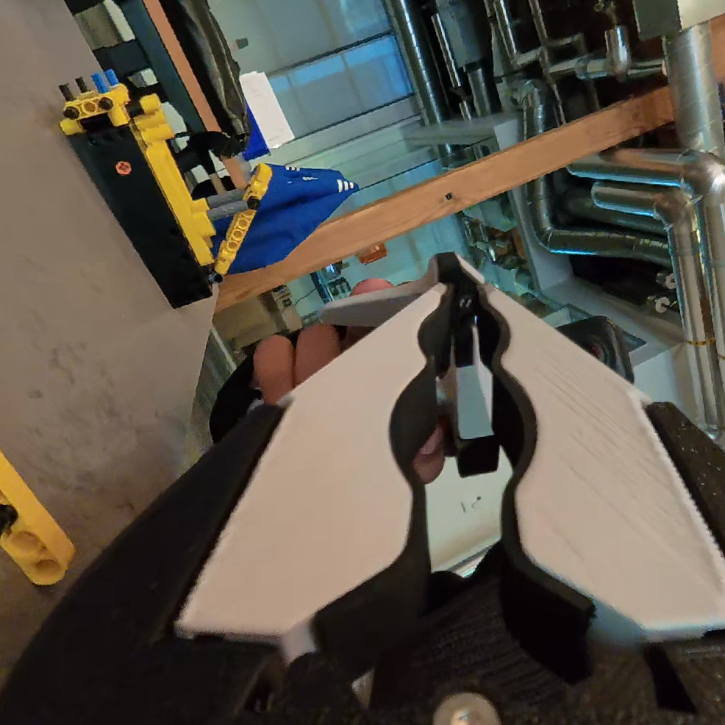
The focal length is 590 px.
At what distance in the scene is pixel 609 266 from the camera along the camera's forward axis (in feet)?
13.63

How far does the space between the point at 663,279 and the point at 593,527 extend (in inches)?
146.21

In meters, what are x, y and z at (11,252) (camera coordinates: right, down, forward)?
(-0.110, -0.036, 0.219)

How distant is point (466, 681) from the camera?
0.26m

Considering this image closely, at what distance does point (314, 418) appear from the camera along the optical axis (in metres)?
0.10

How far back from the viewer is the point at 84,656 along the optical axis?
2.68 inches

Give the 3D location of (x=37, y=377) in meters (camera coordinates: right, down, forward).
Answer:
(-0.092, 0.004, 0.198)

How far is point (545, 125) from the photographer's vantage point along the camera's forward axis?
392.8 cm

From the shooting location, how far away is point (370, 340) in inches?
4.46

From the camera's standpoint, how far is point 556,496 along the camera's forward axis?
2.99 inches

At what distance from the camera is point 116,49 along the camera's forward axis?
1.52 meters

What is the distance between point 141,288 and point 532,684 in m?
0.28

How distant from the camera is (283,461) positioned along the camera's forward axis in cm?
8.8

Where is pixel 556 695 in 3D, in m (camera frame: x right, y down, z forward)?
(0.084, 0.140, 0.239)

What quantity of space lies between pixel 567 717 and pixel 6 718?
0.05 m
